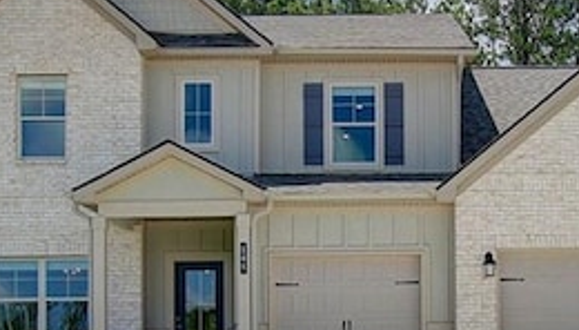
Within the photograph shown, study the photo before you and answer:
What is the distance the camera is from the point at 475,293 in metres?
22.4

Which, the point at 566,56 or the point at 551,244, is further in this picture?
the point at 566,56

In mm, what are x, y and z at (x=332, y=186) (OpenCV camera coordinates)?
(767, 373, 23126)

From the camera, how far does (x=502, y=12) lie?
1669 inches

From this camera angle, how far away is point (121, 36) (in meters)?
24.1

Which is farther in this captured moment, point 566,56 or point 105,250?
point 566,56

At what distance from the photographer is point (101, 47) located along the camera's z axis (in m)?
24.1

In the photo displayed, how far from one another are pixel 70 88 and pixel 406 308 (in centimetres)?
729

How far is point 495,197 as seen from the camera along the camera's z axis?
22454 mm

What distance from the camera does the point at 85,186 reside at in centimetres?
2238

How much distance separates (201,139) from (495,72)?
7.21 meters

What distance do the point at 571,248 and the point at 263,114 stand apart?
251 inches

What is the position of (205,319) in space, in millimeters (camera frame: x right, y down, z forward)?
(-1527, 2843, 24209)

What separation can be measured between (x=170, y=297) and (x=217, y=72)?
426 centimetres

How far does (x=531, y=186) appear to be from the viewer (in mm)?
22429

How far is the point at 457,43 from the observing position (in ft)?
80.9

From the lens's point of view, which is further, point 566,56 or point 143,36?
point 566,56

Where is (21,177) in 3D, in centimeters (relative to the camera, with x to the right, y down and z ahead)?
(-485, 23, 2420)

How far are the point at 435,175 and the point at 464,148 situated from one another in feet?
3.68

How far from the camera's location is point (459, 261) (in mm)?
22458

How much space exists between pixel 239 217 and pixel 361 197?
216cm
